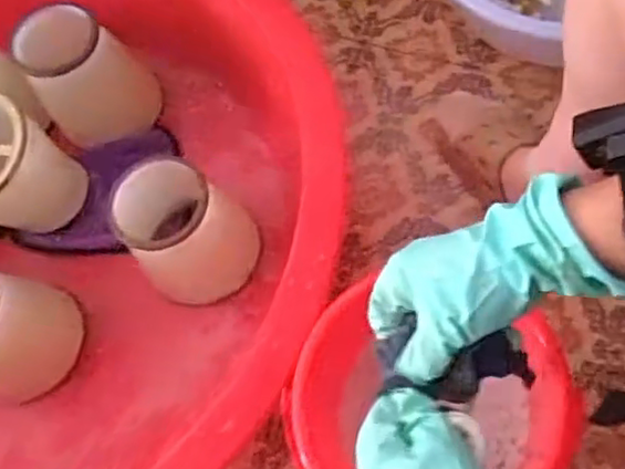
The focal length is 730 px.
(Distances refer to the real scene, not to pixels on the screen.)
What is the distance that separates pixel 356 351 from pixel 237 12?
0.380 metres

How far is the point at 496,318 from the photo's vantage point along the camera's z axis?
42.6 cm

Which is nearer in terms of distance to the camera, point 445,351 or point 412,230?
point 445,351

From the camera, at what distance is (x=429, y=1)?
0.943 meters

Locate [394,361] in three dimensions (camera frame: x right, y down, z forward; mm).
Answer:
(54, 81, 472)

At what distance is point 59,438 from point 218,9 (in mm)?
474

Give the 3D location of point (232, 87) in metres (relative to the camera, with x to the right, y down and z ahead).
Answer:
(-0.090, -0.172, 0.857)

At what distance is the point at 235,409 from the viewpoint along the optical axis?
60.8cm

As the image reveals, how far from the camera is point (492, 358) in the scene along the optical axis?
452 millimetres

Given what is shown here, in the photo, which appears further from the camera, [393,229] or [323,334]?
[393,229]

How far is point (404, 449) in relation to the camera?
43.0cm

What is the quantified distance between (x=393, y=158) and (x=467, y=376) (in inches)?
17.06

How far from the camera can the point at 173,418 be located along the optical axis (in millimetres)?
791

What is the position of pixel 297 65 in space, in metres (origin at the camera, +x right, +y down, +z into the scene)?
(-0.014, -0.169, 0.721)

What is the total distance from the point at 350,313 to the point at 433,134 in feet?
1.057

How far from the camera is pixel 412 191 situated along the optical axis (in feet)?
2.726

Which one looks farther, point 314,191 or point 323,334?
point 314,191

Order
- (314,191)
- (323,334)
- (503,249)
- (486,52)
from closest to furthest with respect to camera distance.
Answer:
(503,249) < (323,334) < (314,191) < (486,52)

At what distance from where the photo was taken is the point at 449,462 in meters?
0.407

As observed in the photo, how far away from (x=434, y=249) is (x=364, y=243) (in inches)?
14.91

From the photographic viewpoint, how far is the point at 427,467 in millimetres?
404

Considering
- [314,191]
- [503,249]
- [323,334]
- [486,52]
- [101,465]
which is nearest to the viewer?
[503,249]

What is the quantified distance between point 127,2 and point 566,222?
2.146 ft
